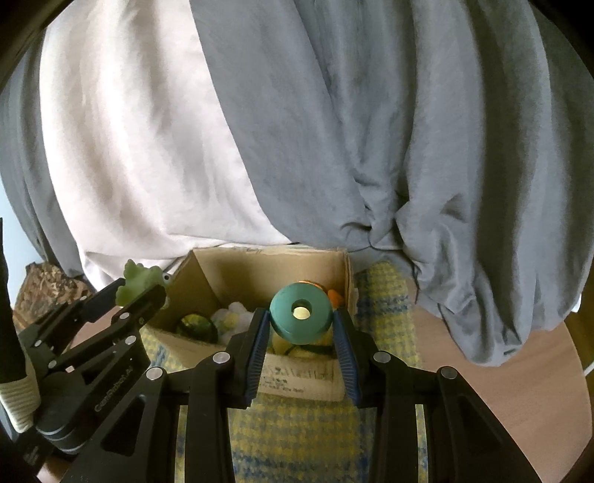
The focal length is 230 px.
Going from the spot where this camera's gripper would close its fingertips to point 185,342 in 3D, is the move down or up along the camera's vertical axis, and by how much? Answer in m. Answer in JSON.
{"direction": "down", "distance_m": 0.054}

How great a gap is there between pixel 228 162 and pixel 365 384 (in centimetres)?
38.3

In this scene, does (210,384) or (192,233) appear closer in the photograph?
(210,384)

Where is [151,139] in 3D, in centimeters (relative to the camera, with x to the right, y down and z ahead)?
(-21.2, -16.5, 24.7)

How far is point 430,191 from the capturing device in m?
0.229

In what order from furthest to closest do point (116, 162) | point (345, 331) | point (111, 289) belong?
point (116, 162), point (111, 289), point (345, 331)

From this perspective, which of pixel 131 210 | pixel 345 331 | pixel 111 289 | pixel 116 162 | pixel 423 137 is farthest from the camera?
pixel 131 210

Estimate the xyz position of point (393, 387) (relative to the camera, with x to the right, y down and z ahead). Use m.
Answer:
(0.029, 0.041, 0.059)

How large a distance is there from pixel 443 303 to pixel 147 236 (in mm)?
545

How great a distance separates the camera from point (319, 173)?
283mm

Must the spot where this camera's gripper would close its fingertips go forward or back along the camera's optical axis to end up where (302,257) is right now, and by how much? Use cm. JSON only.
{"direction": "forward", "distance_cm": 16.6}

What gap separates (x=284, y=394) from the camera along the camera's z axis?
0.261 metres

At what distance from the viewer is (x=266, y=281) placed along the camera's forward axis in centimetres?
33.4

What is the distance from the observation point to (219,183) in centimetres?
36.2

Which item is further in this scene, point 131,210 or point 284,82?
point 131,210

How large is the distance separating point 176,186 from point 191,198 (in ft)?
0.105

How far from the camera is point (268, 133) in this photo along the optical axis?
10.83 inches

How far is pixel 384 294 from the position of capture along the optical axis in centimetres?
40.2

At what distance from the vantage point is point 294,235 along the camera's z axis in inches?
17.03

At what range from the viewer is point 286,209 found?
394 millimetres

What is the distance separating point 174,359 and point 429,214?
457mm

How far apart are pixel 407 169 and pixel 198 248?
0.304 metres

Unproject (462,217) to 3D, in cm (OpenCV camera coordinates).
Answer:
(27.1, -6.2, 30.9)

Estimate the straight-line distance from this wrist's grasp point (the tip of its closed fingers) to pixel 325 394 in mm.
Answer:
172

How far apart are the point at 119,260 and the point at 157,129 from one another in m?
0.287

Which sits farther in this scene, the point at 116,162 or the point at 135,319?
the point at 116,162

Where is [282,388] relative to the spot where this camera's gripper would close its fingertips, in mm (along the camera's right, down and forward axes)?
(-22, 125, 113)
